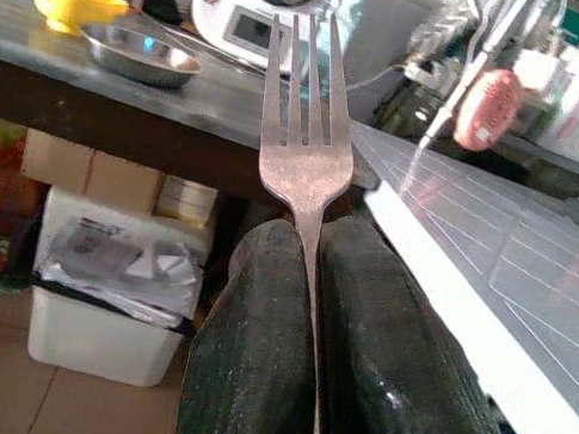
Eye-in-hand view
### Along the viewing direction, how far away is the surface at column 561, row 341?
39.3 cm

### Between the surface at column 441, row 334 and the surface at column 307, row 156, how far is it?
6.8 cm

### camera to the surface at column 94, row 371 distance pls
105.7 cm

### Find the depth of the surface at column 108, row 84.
52.9 cm

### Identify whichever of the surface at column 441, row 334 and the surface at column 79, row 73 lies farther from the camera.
the surface at column 79, row 73

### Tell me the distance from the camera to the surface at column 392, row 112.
116.6 cm

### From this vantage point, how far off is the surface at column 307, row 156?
12.4 cm

